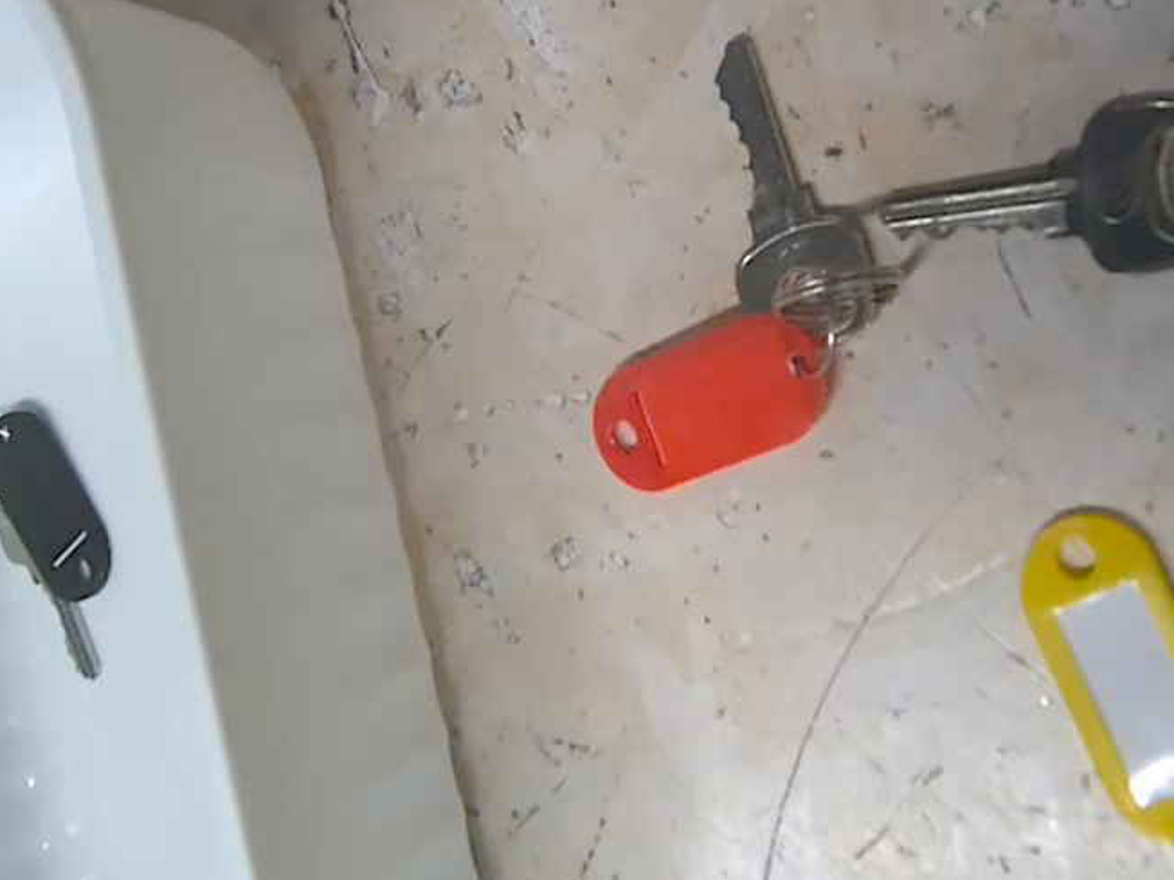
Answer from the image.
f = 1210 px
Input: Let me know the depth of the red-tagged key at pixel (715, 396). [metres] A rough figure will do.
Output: 0.21
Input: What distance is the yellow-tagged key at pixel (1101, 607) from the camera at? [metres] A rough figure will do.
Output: 0.19
